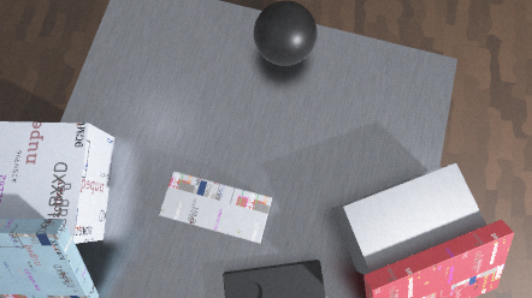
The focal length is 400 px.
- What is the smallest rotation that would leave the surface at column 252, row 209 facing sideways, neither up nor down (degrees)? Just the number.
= 90
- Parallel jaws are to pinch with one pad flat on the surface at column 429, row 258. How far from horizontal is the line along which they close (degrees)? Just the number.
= 53
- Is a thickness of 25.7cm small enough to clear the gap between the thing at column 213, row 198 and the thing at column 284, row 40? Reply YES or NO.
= NO
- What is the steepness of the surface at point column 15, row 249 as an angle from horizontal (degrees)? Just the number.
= 52
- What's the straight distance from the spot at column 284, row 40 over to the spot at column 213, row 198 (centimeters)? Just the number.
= 16.5
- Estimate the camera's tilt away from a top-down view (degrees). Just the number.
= 10
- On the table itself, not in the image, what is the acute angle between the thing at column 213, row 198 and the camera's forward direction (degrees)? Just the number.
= 77
